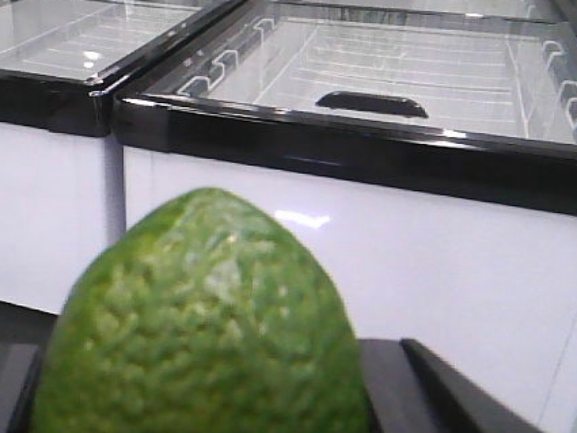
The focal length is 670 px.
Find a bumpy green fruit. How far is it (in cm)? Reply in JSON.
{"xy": [197, 386], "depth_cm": 9.0}
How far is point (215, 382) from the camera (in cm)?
9.0
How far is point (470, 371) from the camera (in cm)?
106.8
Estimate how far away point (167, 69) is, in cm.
123.2
